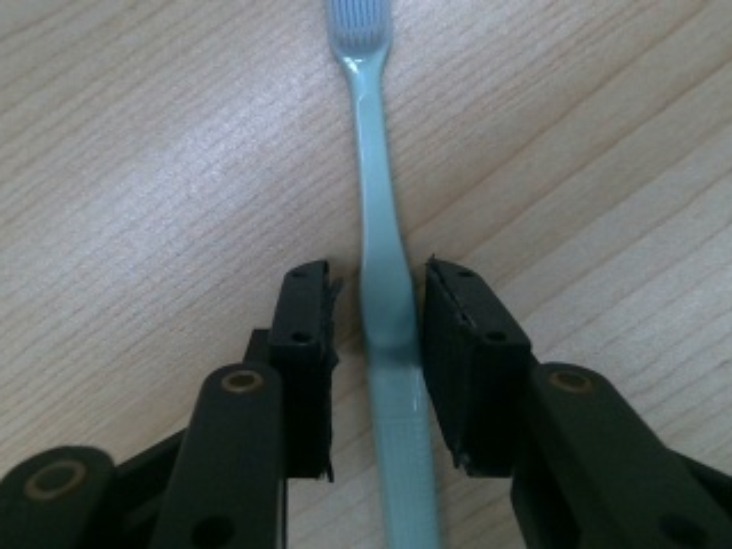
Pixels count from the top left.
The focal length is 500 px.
Seen from the camera, point (486, 488) lies at a depth of 119 millimetres.
Point (529, 401) lies at roughly 71 millimetres from the camera.
Measured in 3D, the distance from point (58, 357) to point (303, 351) is 77 millimetres.
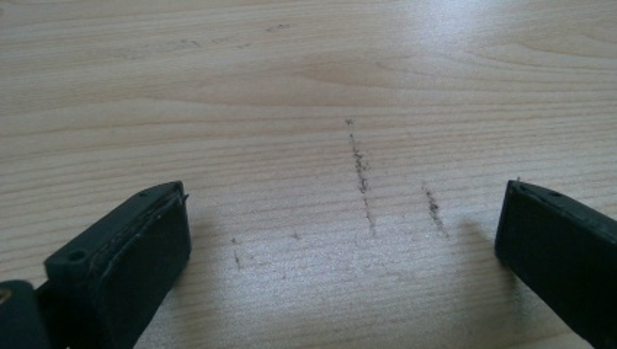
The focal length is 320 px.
Seen from the camera, point (581, 272) lies at a depth of 63 millimetres.
Point (392, 111) lies at roughly 118 millimetres from the camera.
Measured in 3D, the distance from point (316, 60) to point (581, 272) is 107 millimetres.
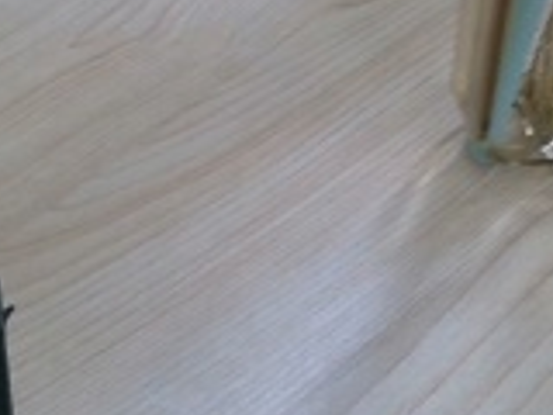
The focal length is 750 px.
Seen from the camera, point (233, 91) lies at a depth of 242 millimetres.
Point (74, 63) lies at roughly 248 millimetres from the camera.
Measured in 3D, the distance from point (257, 351) to point (160, 261) is 39 millimetres.
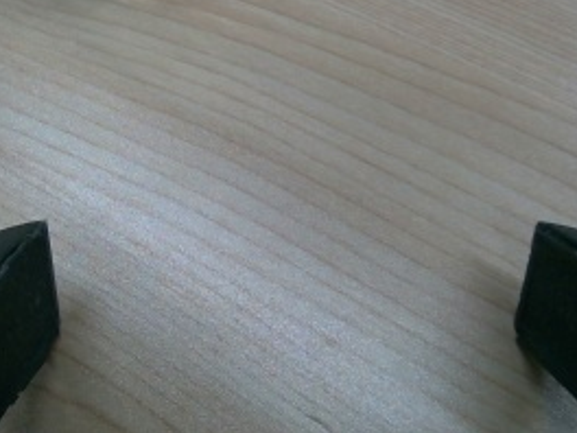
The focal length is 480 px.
Seen from the camera, point (106, 132) lies at a depth of 109 millimetres.
Point (12, 12) lies at roughly 124 millimetres from the camera.
Measured in 3D, the distance from point (12, 12) to point (145, 370) is 107 millimetres.
